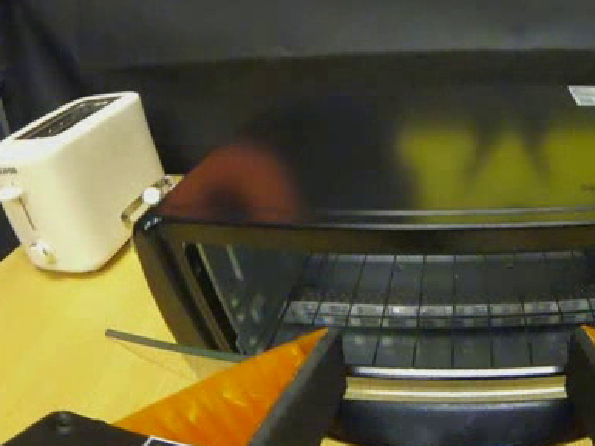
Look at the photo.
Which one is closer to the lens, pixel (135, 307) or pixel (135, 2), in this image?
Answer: Pixel (135, 307).
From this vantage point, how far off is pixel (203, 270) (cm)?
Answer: 25.1 cm.
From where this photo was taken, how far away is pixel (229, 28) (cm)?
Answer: 57.8 cm.
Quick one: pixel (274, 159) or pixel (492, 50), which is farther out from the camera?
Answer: Pixel (492, 50).
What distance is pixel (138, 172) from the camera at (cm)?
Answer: 58.2 cm.
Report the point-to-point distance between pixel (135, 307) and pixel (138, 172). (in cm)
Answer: 20.6 cm.
